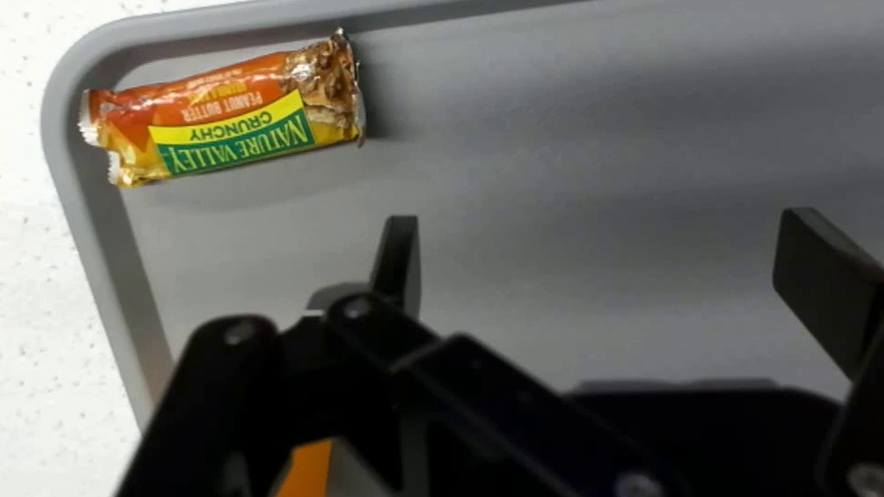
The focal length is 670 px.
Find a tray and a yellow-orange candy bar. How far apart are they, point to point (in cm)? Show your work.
Tray: pixel (631, 95), depth ≈ 30.3 cm
Yellow-orange candy bar: pixel (270, 106), depth ≈ 28.1 cm
Offset in the image plane ≈ 15.8 cm
Depth offset = 30.3 - 28.1 = 2.2 cm
Total distance = sqrt(offset in the image plane^2 + depth offset^2) = sqrt(15.8^2 + 2.2^2) = 16.0 cm
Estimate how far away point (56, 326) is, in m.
0.35
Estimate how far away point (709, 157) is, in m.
0.31
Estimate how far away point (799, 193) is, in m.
0.32
